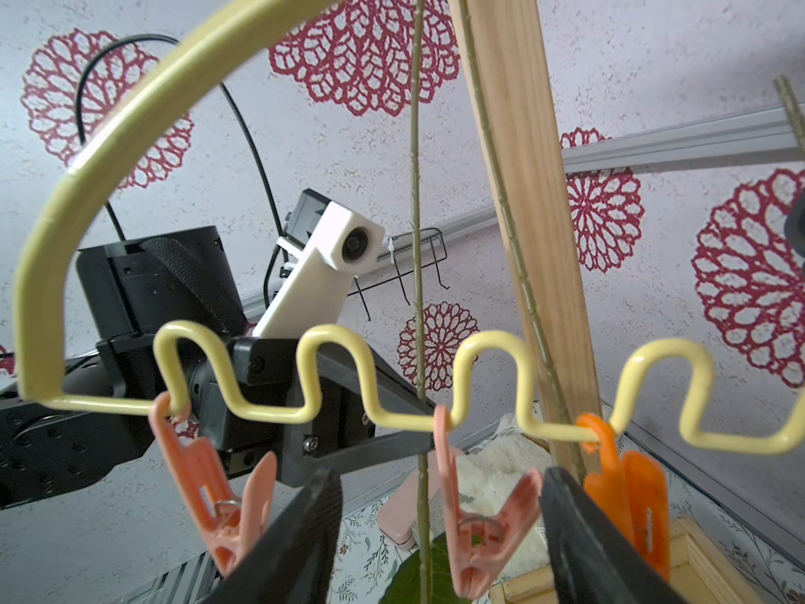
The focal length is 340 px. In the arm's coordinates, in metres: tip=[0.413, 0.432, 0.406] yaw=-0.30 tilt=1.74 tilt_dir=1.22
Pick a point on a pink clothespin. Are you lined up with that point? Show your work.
Pink clothespin: pixel (476, 528)
Spot straight below the gripper: (443, 488)
Offset right in the picture ≈ 0.003 m
Offset up in the picture ≈ 0.014 m, after correcting for the viewing angle (in raw pixels, the point is below the landing spot)
Picture right, in the arm's axes = (cos(yaw), sin(yaw)) = (cos(-0.30), sin(-0.30)) = (0.955, -0.296)
Picture up, in the arm's axes = (-sin(yaw), cos(yaw)) = (0.296, 0.955)
Move = offset right × picture right + offset up × picture up = 0.003 × (0.955, -0.296) + 0.014 × (0.296, 0.955) = (0.007, 0.012) m
Goal = tip + move = (0.413, 0.432) + (0.007, 0.012) = (0.420, 0.444) m
Length of the move = √(0.007² + 0.012²) = 0.014 m
Lined up (within 0.02 m)? 0.014 < 0.02, so yes
